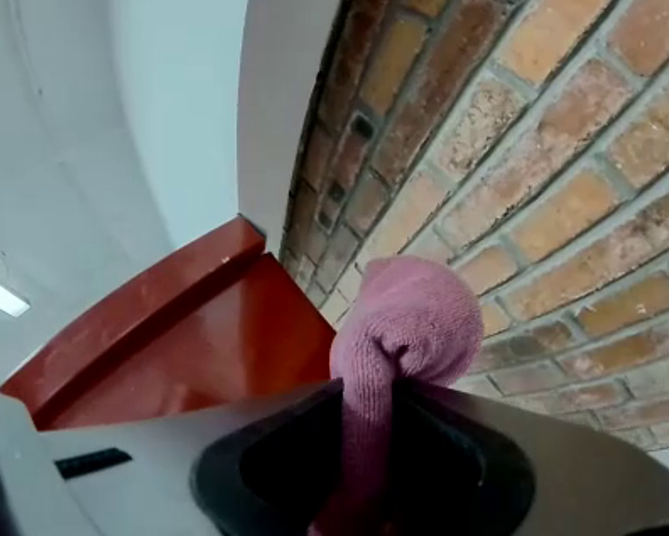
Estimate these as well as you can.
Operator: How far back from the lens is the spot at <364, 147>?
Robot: Depth: 30.5cm.
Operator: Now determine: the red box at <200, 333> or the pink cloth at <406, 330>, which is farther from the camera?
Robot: the red box
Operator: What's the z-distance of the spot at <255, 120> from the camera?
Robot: It's roughly 24.5cm from the lens.
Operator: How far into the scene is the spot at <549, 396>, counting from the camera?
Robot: About 27.3cm from the camera.
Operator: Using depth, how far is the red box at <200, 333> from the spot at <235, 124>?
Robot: About 21.2cm, straight-line.
